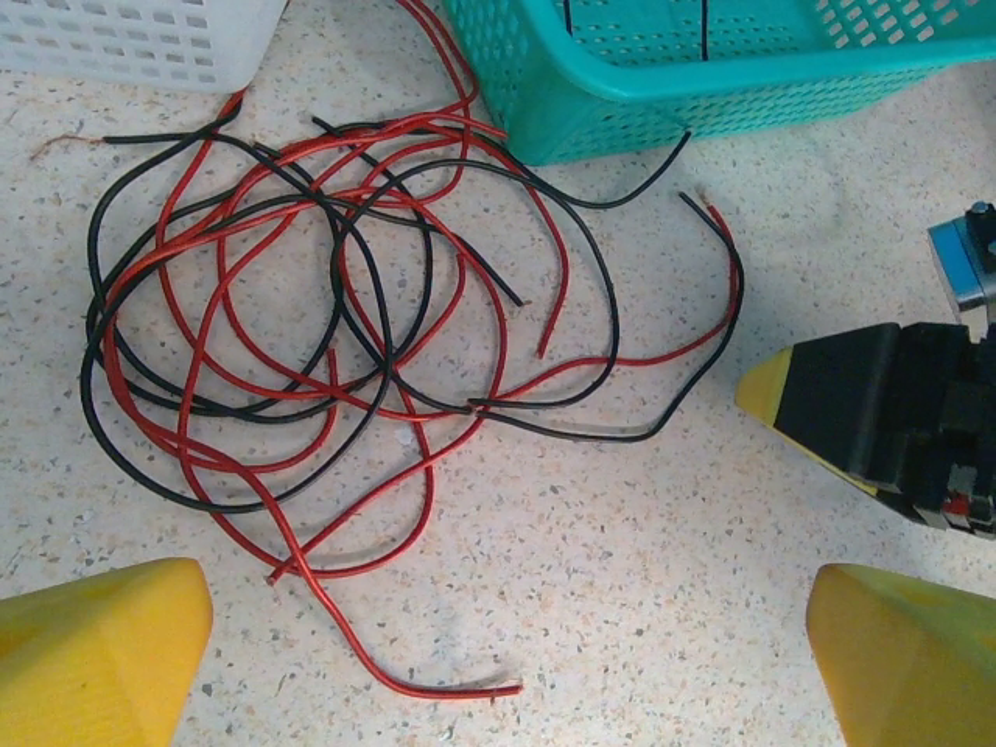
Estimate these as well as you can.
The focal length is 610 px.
**Question:** Was the camera aimed too far right to have the white basket at (192, 45) centred?
**Answer:** Yes.

**Question:** Using clock directions with 12 straight ahead, is the white basket at (192, 45) nearer 3 o'clock or 9 o'clock for someone behind the camera facing the same way?
**Answer:** 9 o'clock.

